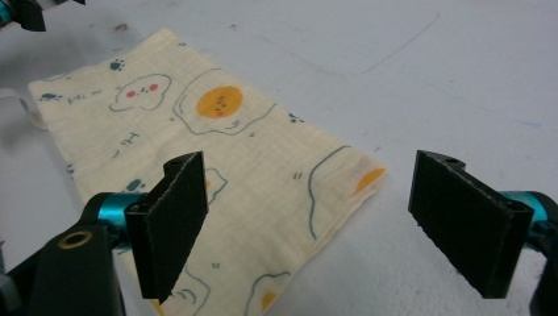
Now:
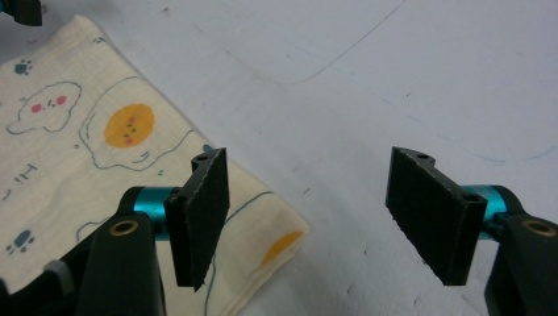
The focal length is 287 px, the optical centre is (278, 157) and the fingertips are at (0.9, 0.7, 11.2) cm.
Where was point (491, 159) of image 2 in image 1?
[529, 123]
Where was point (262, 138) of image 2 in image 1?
[333, 113]
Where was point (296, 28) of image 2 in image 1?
[349, 37]
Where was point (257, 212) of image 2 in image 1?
[342, 159]
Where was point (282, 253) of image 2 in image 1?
[370, 185]
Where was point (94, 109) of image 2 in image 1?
[184, 92]
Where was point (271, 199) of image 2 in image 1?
[352, 150]
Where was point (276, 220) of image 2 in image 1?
[360, 163]
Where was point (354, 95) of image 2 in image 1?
[406, 82]
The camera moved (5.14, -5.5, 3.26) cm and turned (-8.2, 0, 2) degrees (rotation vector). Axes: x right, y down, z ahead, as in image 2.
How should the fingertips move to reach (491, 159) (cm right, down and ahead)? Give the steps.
Match in image 1: (529, 123)
Lens distortion: small
With the camera's turn undone = (529, 123) rotated by (8.2, 0, -2) degrees = (534, 71)
Shift in y = 71 − 159 = -88 px
Pixels from centre = 71 − 157 = -86 px
Depth = (focal length × move down − pixels from centre × move ahead) / shift = (287 × (-5.5) − (-86) × 3.26) / (-88) = (-1578.5 − (-280.36)) / (-88) = -1298.14 / (-88) = 14.8 cm
Right of the camera = (x − centre x) × depth / focal length = (491 − 278) × 14.8 / 287 = 11.0 cm
Down from the camera = (y − centre y) × depth / focal length = (159 − 157) × 14.8 / 287 = 0.1 cm
Offset = (right, down, depth) − fingertips = (11.0, 0.1, 14.8) − (0.9, 0.7, 11.2) = (10.1, -0.6, 3.6) cm
Would closing now pinch that exact spot? no
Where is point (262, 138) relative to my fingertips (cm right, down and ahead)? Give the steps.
Match in image 1: (333, 113)
Lens distortion: small
With the camera's turn undone = (333, 113) rotated by (8.2, 0, -2) degrees = (332, 68)
Shift in x = 332 − 262 = 70 px
Pixels from centre = 332 − 278 = 54 px
Depth = (focal length × move right − pixels from centre × move ahead) / shift = (287 × 5.14 − 54 × 3.26) / 70 = (1475.18 − 176.04) / 70 = 1299.14 / 70 = 18.6 cm
Right of the camera = (x − centre x) × depth / focal length = (262 − 278) × 18.6 / 287 = -1.0 cm
Down from the camera = (y − centre y) × depth / focal length = (138 − 157) × 18.6 / 287 = -1.2 cm
Offset = (right, down, depth) − fingertips = (-1.0, -1.2, 18.6) − (0.9, 0.7, 11.2) = (-1.9, -1.9, 7.4) cm
Would closing now pinch that exact spot? no
